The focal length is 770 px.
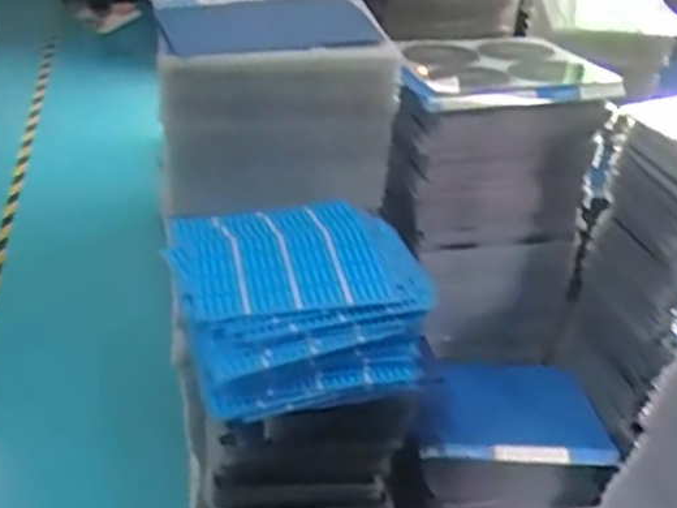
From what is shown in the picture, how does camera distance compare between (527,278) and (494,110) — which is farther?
(527,278)

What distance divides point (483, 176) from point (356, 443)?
451mm

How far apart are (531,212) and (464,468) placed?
42.0 centimetres

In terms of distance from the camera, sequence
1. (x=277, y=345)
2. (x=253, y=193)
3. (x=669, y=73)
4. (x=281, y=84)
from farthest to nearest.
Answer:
1. (x=669, y=73)
2. (x=253, y=193)
3. (x=281, y=84)
4. (x=277, y=345)

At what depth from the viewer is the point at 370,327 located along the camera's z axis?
100.9cm

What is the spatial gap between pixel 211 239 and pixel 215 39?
31.6 cm

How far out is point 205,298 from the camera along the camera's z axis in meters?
0.995

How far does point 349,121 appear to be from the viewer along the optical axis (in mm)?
1141

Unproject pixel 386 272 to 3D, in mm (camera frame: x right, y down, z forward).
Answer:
(65, 26, 1060)

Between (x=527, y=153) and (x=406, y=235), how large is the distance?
0.730 ft

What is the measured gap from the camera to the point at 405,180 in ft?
3.900

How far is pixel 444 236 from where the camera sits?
4.079 feet

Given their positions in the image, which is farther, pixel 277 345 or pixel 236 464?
pixel 236 464

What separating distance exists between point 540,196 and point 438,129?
0.742 ft

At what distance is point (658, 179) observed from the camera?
114.6 cm

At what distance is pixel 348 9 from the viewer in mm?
1287

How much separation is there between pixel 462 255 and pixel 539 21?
28.43 inches

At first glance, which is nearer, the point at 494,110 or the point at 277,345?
the point at 277,345

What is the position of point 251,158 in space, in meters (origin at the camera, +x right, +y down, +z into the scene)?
(-0.131, -0.144, 1.167)

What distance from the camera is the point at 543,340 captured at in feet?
4.616

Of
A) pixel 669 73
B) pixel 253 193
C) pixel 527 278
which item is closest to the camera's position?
pixel 253 193

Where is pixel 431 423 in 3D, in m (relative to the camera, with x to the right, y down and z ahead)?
(0.135, 0.247, 1.115)

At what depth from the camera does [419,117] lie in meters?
1.140
